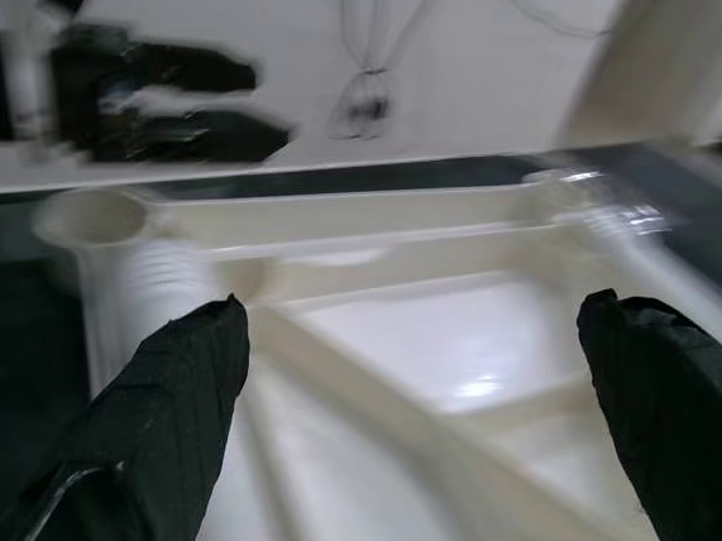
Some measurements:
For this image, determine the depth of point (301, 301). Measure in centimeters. 29.3 centimeters
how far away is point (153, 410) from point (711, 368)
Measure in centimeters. 7.5 centimeters
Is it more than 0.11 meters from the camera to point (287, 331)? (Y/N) Y
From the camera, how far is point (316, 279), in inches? 12.0 inches
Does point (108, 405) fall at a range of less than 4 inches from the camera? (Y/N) Y
